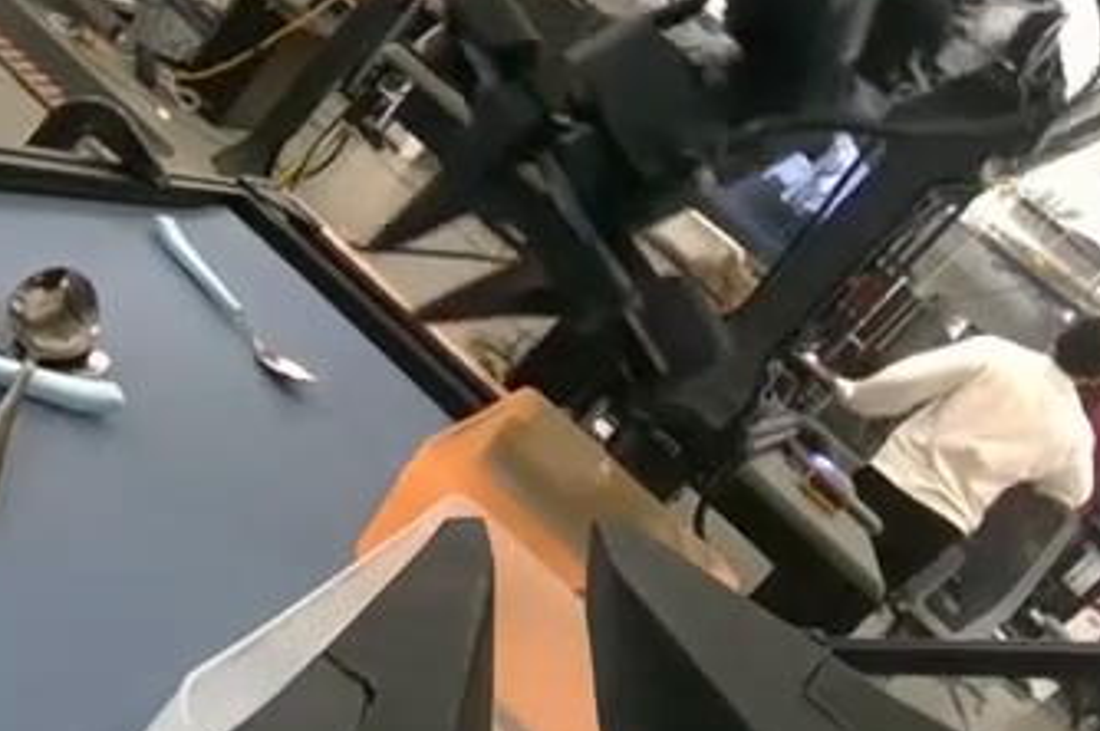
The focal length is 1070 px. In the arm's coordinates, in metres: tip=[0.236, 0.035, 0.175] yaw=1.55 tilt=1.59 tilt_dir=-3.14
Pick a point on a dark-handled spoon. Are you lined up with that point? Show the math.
Dark-handled spoon: pixel (54, 304)
Where the gripper would land if lowered vertically: below the image
Error right in the image ≈ -0.102 m
Error up in the image ≈ 0.358 m
Image right, in the arm's axes = (cos(yaw), sin(yaw)) = (cos(1.55), sin(1.55)) = (0.021, 1.000)
Image up, in the arm's axes = (-sin(yaw), cos(yaw)) = (-1.000, 0.021)
Move = error right × image right + error up × image up = -0.102 × (0.021, 1.000) + 0.358 × (-1.000, 0.021) = (-0.360, -0.094) m
Target = tip + move = (0.236, 0.035) + (-0.360, -0.094) = (-0.124, -0.059) m
Length of the move = √((-0.360)² + (-0.094)²) = 0.372 m
Lined up (within 0.02 m)? 0.372 ≥ 0.02, so no
